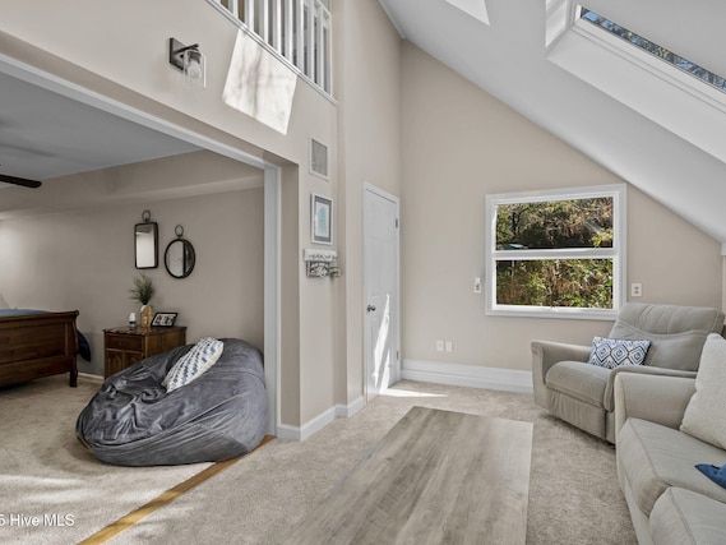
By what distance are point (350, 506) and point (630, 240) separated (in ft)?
12.3

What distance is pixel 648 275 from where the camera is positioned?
379 cm

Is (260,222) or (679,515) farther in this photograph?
(260,222)

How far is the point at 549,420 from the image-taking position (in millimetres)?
3327

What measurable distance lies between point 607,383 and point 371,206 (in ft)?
8.16

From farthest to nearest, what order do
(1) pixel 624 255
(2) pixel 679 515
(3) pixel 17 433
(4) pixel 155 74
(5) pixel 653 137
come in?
(1) pixel 624 255 → (3) pixel 17 433 → (5) pixel 653 137 → (4) pixel 155 74 → (2) pixel 679 515

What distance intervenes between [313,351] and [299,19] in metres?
2.57

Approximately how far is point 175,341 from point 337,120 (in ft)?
8.94

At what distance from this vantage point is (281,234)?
120 inches

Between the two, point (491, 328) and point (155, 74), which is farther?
point (491, 328)

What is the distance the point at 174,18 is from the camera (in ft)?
6.50

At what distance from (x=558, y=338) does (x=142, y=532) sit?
377 centimetres

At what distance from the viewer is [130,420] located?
8.52ft

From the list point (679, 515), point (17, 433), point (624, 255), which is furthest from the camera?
point (624, 255)

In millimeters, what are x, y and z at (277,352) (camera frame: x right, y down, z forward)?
(-655, 617, 3091)

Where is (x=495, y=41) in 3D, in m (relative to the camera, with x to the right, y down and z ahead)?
(0.98, -1.71, 2.97)

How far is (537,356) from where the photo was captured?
342cm

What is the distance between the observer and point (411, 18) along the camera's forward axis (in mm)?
4047

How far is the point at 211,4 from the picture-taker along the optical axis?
219 cm

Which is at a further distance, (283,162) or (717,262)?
(717,262)

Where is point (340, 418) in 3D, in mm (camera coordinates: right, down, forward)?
(-198, 1254, 3470)

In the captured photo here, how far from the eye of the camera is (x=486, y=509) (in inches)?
54.1

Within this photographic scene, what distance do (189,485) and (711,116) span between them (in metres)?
3.41
